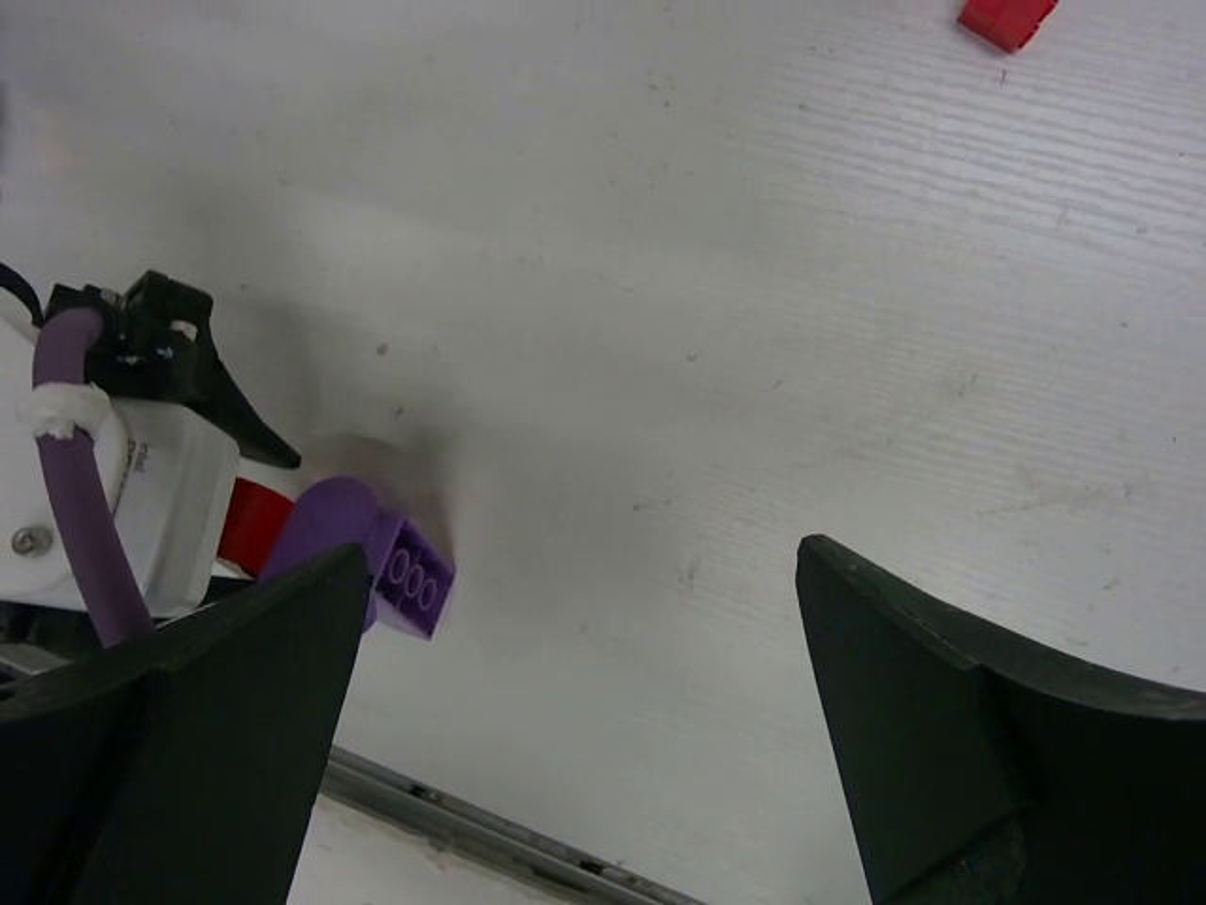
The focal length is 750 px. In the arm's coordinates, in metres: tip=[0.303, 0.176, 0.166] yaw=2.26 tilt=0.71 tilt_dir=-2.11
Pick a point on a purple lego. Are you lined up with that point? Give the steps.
Purple lego: at (336, 513)
Spot straight below the gripper: (699, 431)
Offset right in the picture ≈ -0.141 m
Offset up in the picture ≈ -0.034 m
Picture right, in the arm's axes = (cos(yaw), sin(yaw)) = (cos(2.26), sin(2.26)) = (-0.636, 0.772)
Picture up, in the arm's axes = (-sin(yaw), cos(yaw)) = (-0.772, -0.636)
Move = offset right × picture right + offset up × picture up = -0.141 × (-0.636, 0.772) + (-0.034) × (-0.772, -0.636) = (0.116, -0.087) m
Goal = tip + move = (0.303, 0.176) + (0.116, -0.087) = (0.419, 0.089) m
Length of the move = √(0.116² + (-0.087)²) = 0.145 m
Lined up (within 0.02 m)? 0.145 ≥ 0.02, so no
